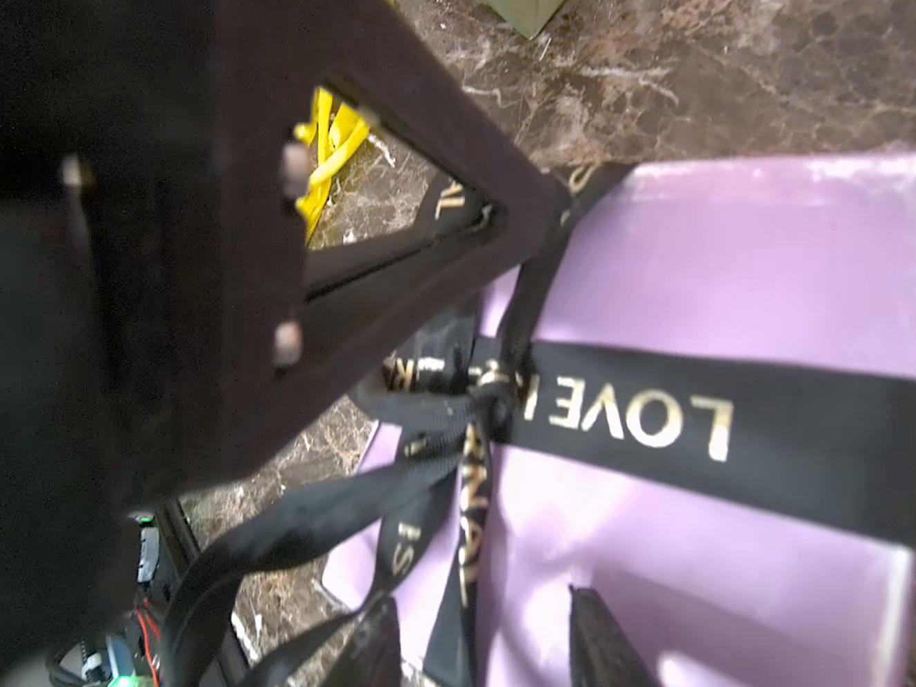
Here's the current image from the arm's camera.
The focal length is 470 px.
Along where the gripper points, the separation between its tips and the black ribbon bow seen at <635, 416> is 2 cm.
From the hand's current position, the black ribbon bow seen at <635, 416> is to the right.
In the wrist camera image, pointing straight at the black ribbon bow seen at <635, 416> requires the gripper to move up.
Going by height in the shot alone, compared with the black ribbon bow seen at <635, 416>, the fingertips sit lower.
